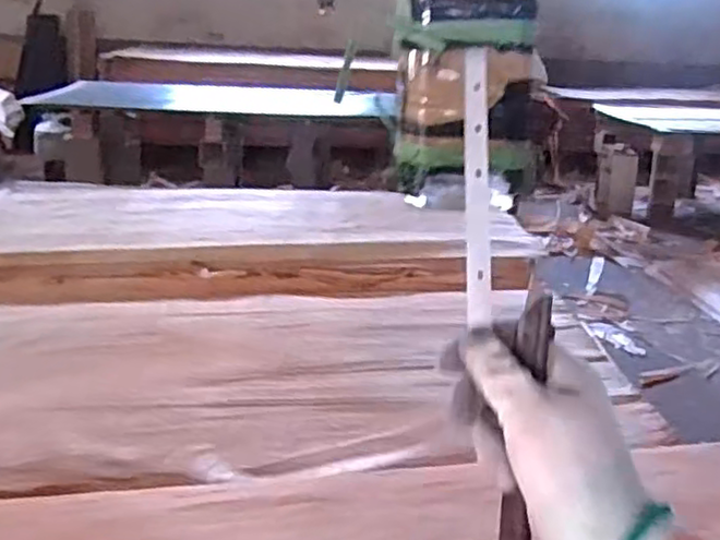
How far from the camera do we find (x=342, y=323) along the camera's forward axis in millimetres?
2495

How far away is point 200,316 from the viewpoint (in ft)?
8.474

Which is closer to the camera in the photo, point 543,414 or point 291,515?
point 543,414

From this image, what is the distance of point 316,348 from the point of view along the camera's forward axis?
7.862 feet

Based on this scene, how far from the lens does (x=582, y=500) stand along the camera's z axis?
327 mm

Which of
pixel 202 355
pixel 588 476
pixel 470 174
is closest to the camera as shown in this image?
pixel 588 476

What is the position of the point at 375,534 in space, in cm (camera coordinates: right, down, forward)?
(3.0, 34.3, 102.7)

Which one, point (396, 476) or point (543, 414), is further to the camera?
point (396, 476)

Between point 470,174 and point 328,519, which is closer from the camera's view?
point 470,174

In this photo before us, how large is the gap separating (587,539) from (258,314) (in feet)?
7.485

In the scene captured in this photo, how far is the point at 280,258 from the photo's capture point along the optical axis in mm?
2843

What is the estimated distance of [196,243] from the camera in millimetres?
2922

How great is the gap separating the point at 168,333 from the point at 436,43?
7.101 ft

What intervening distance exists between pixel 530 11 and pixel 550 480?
304 mm

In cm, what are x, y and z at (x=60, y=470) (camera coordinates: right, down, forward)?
(-62.7, 42.2, 179.0)

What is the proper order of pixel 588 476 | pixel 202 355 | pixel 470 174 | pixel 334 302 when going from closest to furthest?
pixel 588 476
pixel 470 174
pixel 202 355
pixel 334 302

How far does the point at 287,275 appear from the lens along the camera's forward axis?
282.5 centimetres

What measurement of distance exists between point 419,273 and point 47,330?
1.246 meters

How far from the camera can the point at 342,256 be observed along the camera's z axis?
2.841 meters

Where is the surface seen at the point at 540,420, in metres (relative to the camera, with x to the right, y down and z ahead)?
(0.085, 0.068, 0.340)

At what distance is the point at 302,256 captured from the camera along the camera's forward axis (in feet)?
9.326

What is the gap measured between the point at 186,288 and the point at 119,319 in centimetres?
25.4

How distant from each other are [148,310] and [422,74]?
231.7cm
